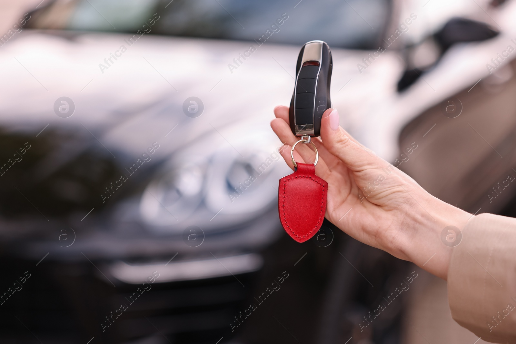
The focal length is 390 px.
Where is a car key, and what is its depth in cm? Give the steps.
Position in the image: (307, 126)
Edge pixels: (299, 242), (314, 41)
Apparent size = sqrt((314 - 299)^2 + (242 - 41)^2) = 202 px
Actual size: about 16.0 cm
Distance = focal length * actual size / apparent size = 390 * 16.0 / 202 = 30.9 cm
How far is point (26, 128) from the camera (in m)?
0.37
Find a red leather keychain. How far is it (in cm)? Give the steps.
Position in the image: (302, 199)
Edge pixels: (300, 241), (305, 136)
Apparent size = sqrt((305 - 300)^2 + (241 - 136)^2) = 105 px
Actual size: about 8.4 cm
Distance = focal length * actual size / apparent size = 390 * 8.4 / 105 = 31.2 cm
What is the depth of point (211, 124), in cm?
39.5
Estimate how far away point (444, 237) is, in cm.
30.4
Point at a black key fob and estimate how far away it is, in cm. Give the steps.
Position in the image: (311, 89)
Edge pixels: (303, 135), (318, 41)
Apparent size = sqrt((318 - 303)^2 + (135 - 41)^2) = 95 px
Actual size: about 7.4 cm
Distance = focal length * actual size / apparent size = 390 * 7.4 / 95 = 30.4 cm
